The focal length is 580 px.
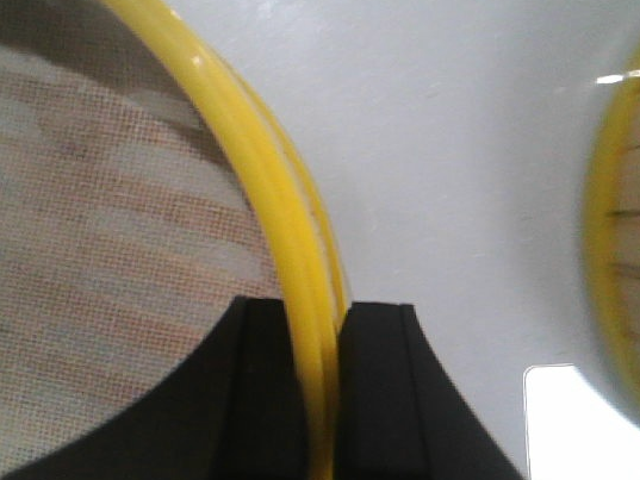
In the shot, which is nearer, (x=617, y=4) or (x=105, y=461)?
(x=105, y=461)

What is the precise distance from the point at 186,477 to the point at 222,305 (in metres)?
0.12

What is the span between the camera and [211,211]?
0.602 ft

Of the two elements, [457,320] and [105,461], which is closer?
[105,461]

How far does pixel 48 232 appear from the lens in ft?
0.63

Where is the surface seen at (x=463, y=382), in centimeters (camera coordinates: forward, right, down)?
(19.6, 4.7, 4.7)

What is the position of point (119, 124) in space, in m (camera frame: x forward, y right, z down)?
(0.185, -0.064, -0.037)

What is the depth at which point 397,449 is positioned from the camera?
0.08 metres

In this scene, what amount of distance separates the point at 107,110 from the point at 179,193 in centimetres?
3.5

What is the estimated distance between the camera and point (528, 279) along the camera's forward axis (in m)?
0.19

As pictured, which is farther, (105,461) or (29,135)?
(29,135)

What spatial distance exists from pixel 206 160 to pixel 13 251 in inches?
2.82

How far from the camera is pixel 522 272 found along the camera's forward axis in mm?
194

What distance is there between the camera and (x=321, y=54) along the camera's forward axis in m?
0.19

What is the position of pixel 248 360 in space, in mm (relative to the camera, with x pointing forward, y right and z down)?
(95, -11, 19)

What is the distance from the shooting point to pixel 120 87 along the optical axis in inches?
7.20

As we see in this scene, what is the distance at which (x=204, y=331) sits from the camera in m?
0.19

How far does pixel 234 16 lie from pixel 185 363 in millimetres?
139

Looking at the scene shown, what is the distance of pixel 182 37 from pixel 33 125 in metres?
0.12

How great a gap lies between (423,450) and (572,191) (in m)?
0.14

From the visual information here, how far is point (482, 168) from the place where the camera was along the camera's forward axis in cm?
19.3
